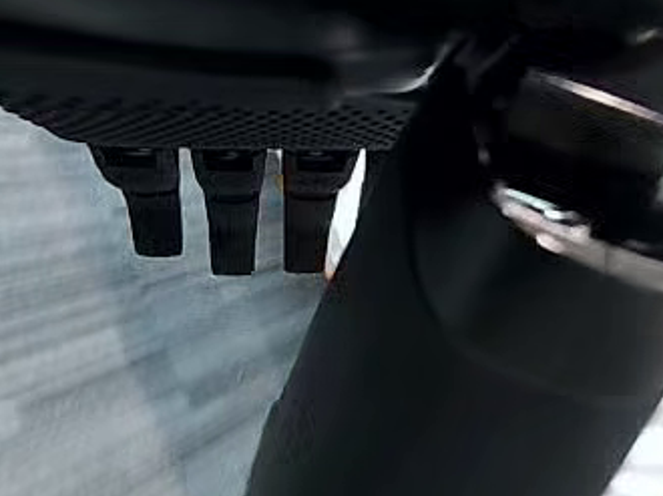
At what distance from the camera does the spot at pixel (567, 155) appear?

6.1 cm or so.

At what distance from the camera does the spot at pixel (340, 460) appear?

6.7 cm or so.

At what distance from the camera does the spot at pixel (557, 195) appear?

6.2 cm or so.

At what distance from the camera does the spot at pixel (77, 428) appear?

67.8 cm or so.

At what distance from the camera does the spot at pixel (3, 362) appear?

64.0 cm or so.

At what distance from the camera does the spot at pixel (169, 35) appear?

5.8 cm or so.

